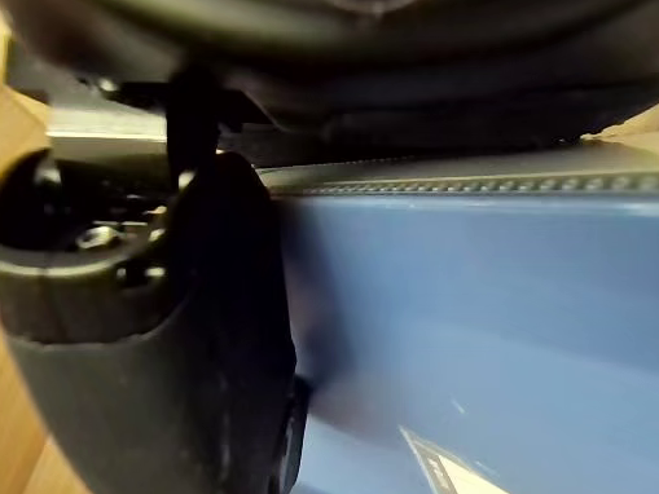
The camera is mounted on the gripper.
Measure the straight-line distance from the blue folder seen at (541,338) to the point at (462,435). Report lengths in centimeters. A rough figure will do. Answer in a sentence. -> Measured in 3D, the distance from the blue folder seen at (541,338) to the point at (462,435) is 3 centimetres.
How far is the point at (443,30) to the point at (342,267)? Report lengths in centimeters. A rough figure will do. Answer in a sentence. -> distance from the point at (443,30) to the point at (342,267) is roughly 4 centimetres
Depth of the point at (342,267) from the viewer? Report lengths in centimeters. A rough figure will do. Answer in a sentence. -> The point at (342,267) appears at a camera distance of 7 centimetres.
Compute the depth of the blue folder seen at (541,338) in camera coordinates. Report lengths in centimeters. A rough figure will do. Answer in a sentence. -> The photo places the blue folder seen at (541,338) at a depth of 5 centimetres.
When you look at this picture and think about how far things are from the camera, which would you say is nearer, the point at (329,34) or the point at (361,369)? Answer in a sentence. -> Of the point at (329,34) and the point at (361,369), nearest the camera position is the point at (329,34).
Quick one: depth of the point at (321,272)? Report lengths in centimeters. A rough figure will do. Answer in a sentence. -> The distance between the camera and the point at (321,272) comes out to 7 centimetres.
